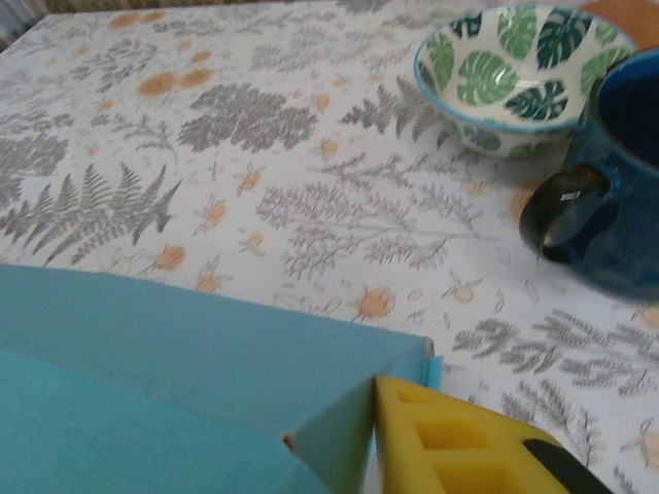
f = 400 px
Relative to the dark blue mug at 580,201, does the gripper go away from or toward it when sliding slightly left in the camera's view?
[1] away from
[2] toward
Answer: 1
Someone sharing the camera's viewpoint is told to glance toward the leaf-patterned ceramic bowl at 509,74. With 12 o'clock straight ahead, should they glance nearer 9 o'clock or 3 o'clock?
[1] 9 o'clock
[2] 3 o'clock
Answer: 2
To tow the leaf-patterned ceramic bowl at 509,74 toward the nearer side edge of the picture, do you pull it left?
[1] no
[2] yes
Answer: 1
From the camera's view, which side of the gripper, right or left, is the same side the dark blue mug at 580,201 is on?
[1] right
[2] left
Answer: 1
